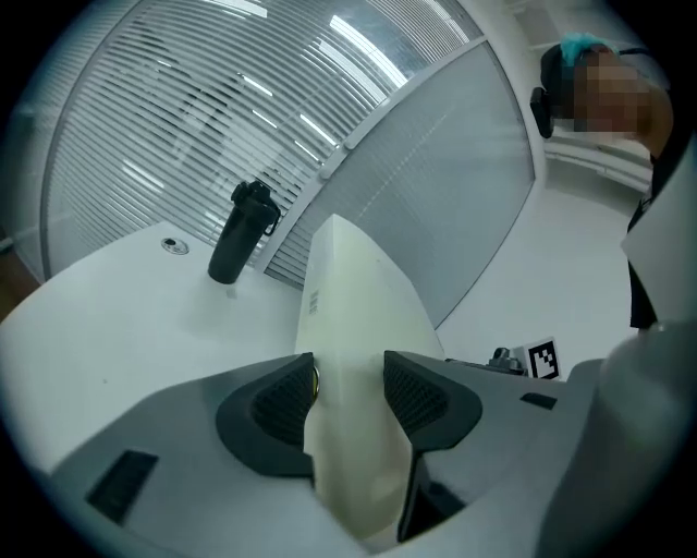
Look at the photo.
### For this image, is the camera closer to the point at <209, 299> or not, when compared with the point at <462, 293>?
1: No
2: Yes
2

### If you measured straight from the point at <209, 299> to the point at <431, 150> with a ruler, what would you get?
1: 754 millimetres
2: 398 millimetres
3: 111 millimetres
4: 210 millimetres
1

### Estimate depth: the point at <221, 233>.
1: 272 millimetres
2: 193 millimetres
1

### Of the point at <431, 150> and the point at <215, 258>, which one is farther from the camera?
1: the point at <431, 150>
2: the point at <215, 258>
1

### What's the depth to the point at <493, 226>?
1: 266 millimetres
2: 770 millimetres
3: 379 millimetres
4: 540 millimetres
2

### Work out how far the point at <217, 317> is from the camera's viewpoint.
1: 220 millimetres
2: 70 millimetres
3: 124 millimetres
1

